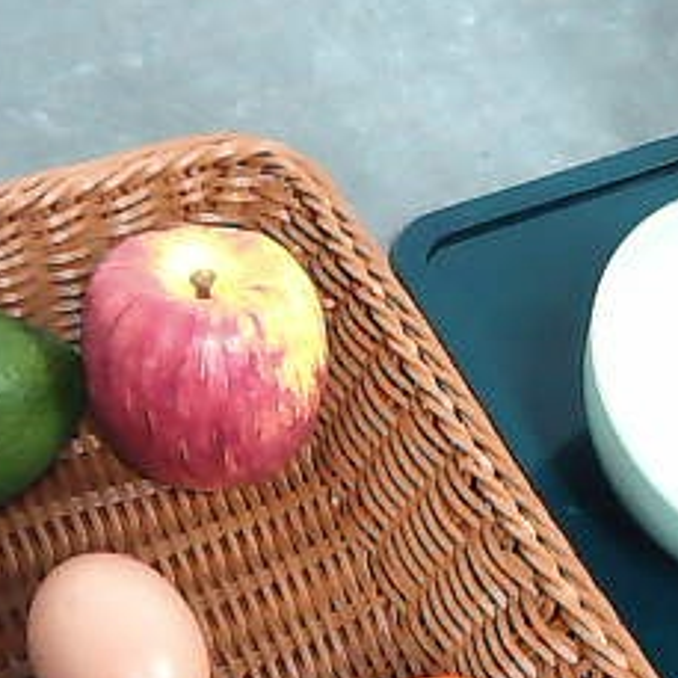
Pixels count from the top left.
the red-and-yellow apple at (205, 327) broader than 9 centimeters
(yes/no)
No.

